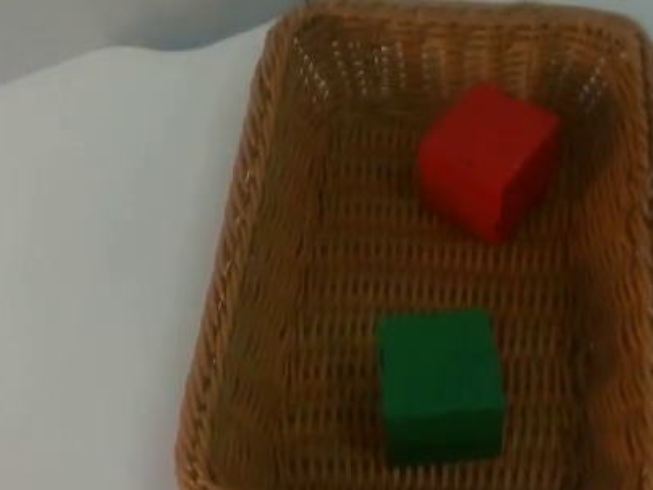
Of the green cube seen at 438,356 and the wicker basket seen at 330,246, the larger object in real life is the wicker basket.
Toward the wicker basket seen at 330,246, the red cube seen at 488,157 must move in the image in this vertical direction: down.
To reach the wicker basket seen at 330,246, the green cube seen at 438,356 would have to move horizontally in the image, toward the left.
